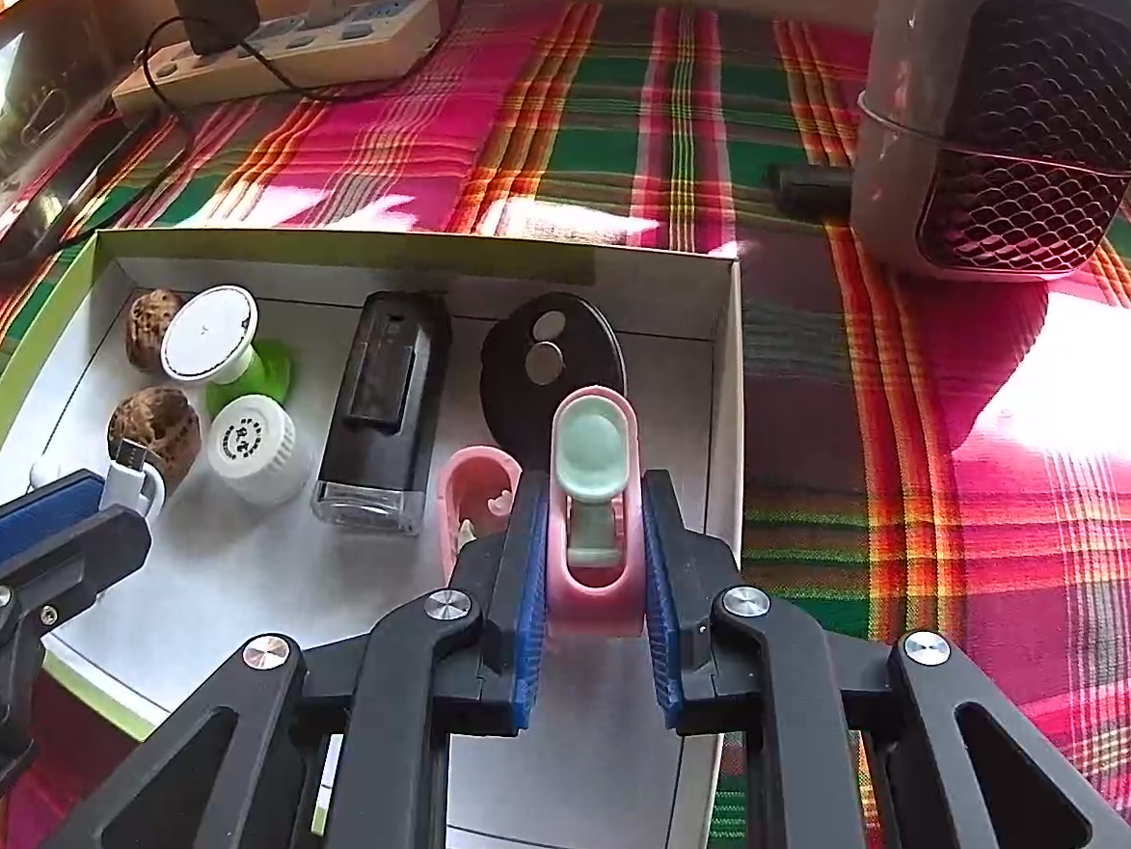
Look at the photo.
Quick check: is the pink clip at column 599, row 570 less than 30 mm wide?
A) Yes
B) No
Answer: A)
Determine whether the box at column 593, row 806 is down or up from the pink clip at column 599, row 570 in the image.
A) up
B) down
Answer: B)
